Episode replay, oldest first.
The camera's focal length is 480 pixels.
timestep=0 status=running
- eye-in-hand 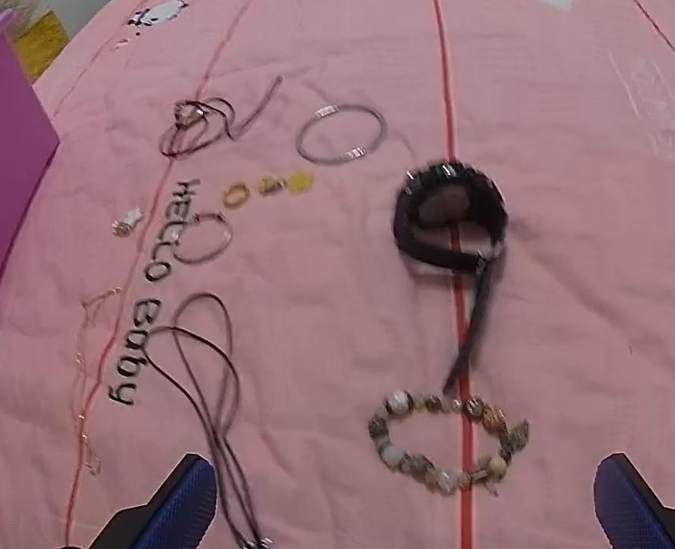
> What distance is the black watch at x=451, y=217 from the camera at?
30.0cm
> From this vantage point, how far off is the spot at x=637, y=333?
23.1cm
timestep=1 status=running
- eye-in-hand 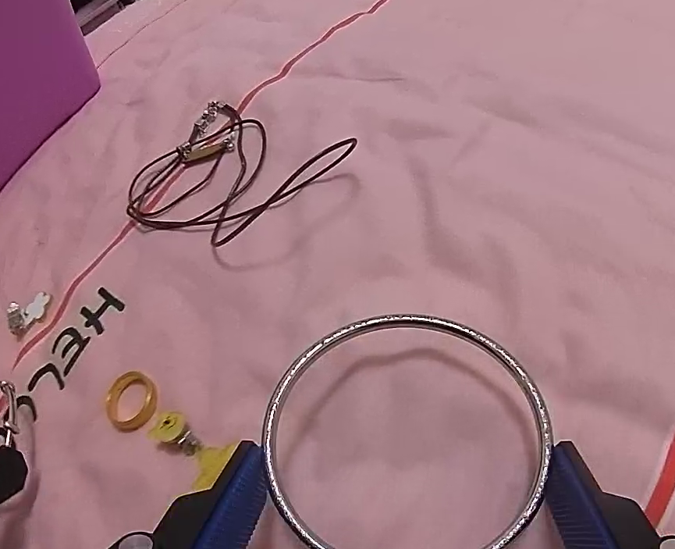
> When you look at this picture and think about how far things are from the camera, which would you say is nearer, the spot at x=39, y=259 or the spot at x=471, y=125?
the spot at x=471, y=125
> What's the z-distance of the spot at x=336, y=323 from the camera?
15.6cm
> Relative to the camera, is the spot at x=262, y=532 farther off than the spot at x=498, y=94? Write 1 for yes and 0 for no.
0
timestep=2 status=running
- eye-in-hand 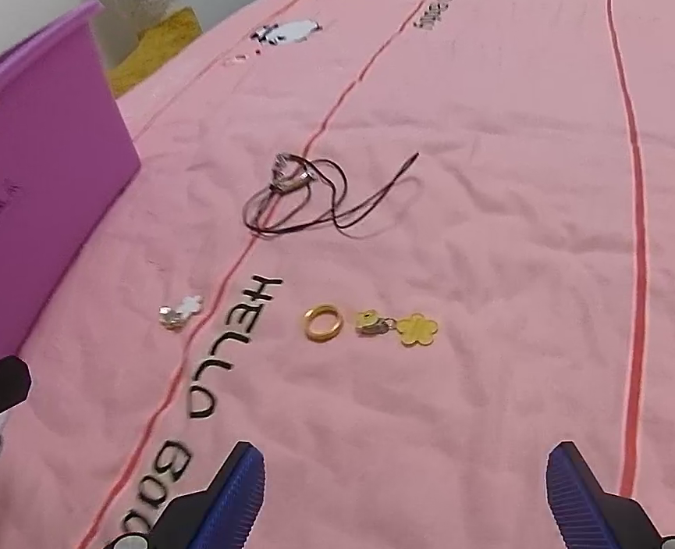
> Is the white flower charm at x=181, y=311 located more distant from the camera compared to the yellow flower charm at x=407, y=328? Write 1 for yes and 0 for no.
1
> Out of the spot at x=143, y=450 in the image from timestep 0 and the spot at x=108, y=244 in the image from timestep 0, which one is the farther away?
the spot at x=108, y=244 in the image from timestep 0
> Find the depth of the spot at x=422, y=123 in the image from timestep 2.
36.2cm
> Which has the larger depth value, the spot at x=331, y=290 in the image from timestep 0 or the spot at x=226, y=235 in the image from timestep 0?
the spot at x=226, y=235 in the image from timestep 0
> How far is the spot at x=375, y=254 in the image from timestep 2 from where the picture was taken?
28.3cm
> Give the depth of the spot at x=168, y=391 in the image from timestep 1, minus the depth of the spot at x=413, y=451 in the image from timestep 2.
-3.7cm
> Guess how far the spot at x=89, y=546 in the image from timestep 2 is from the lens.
20.3cm
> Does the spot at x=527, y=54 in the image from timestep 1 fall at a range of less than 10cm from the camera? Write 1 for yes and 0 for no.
0
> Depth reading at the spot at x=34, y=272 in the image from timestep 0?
38.4cm
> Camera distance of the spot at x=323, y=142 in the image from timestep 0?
37.7cm
